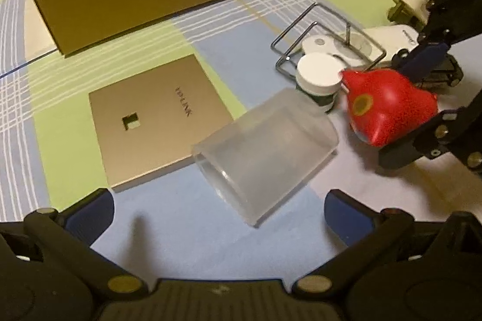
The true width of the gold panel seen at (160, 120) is 9 centimeters.
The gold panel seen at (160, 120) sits 21 centimeters from the camera.
